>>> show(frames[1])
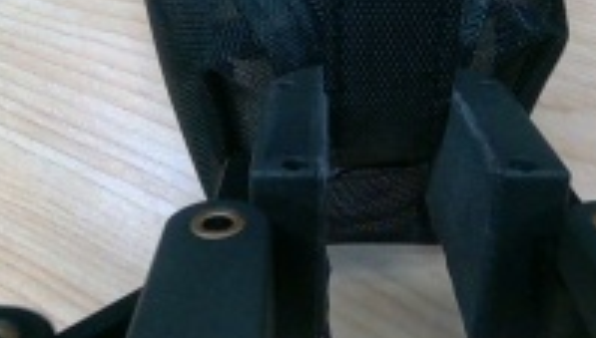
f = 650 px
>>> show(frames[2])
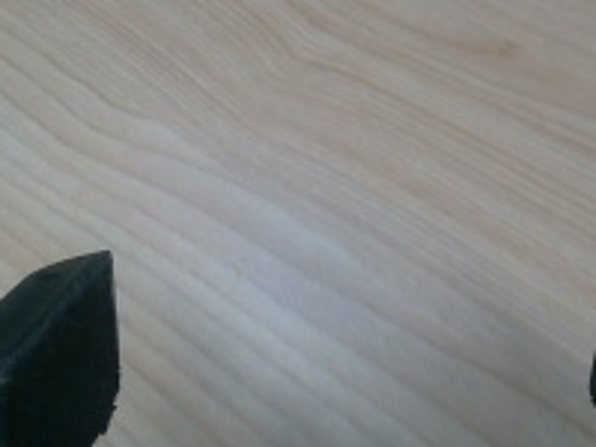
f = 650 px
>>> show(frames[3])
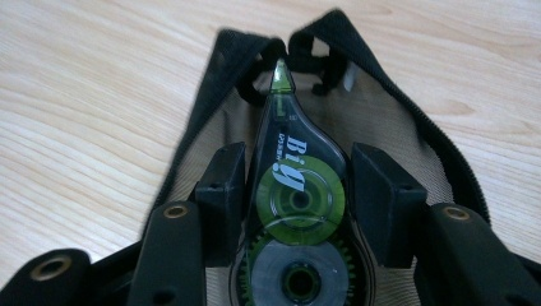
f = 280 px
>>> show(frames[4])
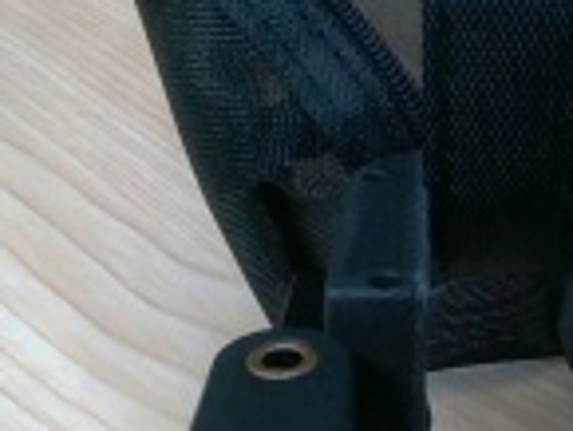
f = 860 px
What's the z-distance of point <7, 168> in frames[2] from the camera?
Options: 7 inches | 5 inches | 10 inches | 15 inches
7 inches
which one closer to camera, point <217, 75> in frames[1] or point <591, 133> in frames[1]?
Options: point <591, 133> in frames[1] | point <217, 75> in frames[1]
point <217, 75> in frames[1]
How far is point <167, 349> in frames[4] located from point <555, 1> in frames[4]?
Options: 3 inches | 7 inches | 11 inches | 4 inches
4 inches
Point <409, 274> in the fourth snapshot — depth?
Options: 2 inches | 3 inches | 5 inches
3 inches
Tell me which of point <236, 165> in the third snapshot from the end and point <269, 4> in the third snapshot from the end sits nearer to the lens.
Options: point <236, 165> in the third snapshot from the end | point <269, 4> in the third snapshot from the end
point <236, 165> in the third snapshot from the end
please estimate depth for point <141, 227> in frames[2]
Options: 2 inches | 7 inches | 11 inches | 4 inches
7 inches
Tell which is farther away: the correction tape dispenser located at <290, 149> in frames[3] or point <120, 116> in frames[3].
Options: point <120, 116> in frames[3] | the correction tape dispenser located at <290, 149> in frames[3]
point <120, 116> in frames[3]
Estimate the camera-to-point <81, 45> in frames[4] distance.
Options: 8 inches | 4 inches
8 inches
